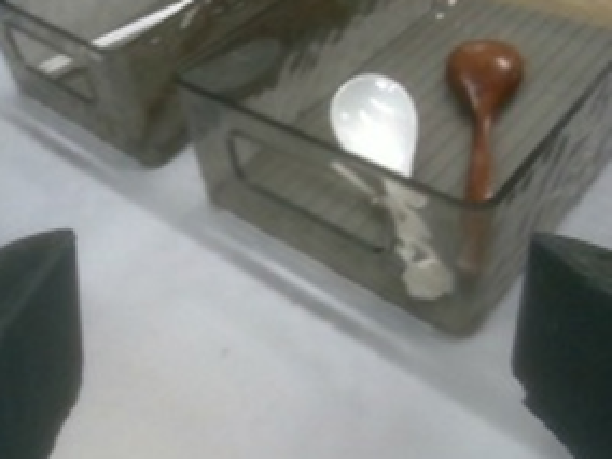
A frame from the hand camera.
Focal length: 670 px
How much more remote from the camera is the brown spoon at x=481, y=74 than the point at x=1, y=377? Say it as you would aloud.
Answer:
Thirty centimetres
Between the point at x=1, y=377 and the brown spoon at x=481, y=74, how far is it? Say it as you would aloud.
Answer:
Thirty-four centimetres
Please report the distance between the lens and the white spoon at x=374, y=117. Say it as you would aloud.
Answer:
Thirty-four centimetres
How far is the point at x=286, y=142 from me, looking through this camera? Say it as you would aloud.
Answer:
Twenty-six centimetres
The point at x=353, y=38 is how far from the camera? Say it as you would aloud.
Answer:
Thirty-nine centimetres
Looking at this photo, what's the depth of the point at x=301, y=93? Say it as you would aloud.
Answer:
Thirty-seven centimetres
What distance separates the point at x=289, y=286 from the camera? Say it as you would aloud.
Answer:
Thirty centimetres
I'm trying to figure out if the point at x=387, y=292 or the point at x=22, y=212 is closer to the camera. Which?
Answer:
The point at x=387, y=292
